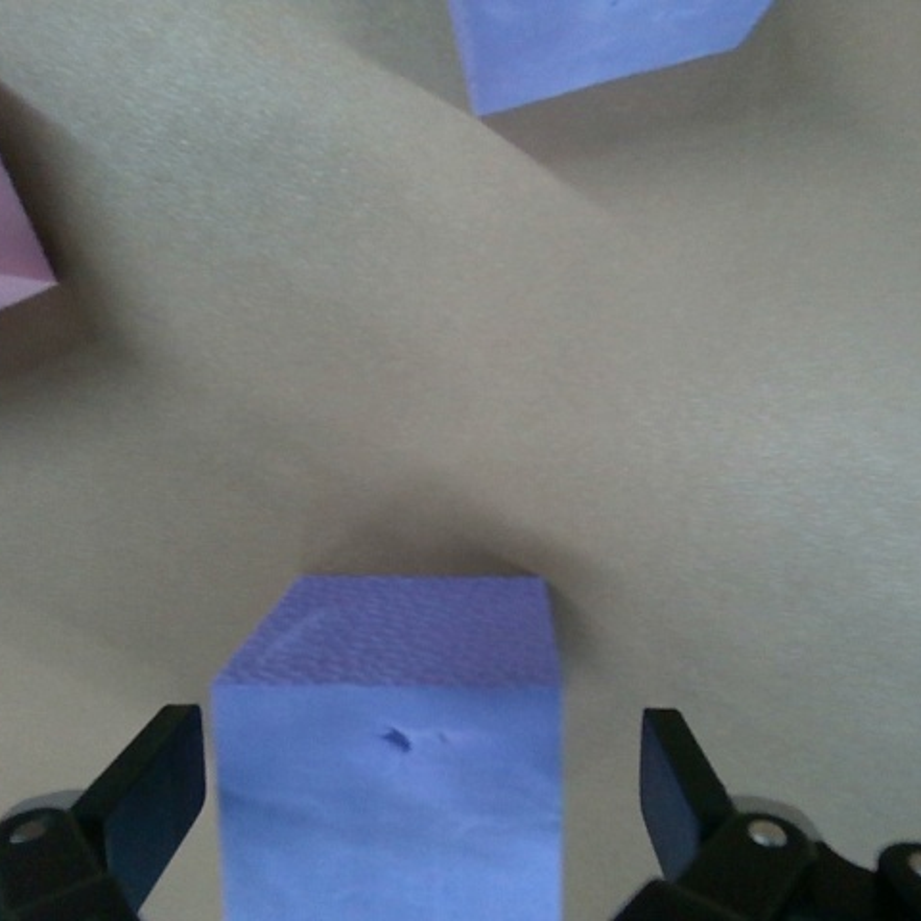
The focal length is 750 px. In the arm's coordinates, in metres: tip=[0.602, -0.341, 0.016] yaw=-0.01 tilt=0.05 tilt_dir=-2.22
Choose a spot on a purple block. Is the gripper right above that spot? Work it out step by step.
Purple block: pixel (388, 708)
Where the gripper would land: (421, 749)
Offset right in the image ≈ -0.001 m
Offset up in the image ≈ 0.027 m
Image right, in the arm's axes = (cos(yaw), sin(yaw)) = (cos(-0.01), sin(-0.01)) = (1.000, -0.010)
Image up, in the arm's axes = (-sin(yaw), cos(yaw)) = (0.010, 1.000)
Move = offset right × image right + offset up × image up = -0.001 × (1.000, -0.010) + 0.027 × (0.010, 1.000) = (-0.001, 0.027) m
New position = tip + move = (0.602, -0.341) + (-0.001, 0.027) = (0.601, -0.314) m
Distance to move = √((-0.001)² + 0.027²) = 0.027 m
Lined up (within 0.02 m)? 0.027 ≥ 0.02, so no
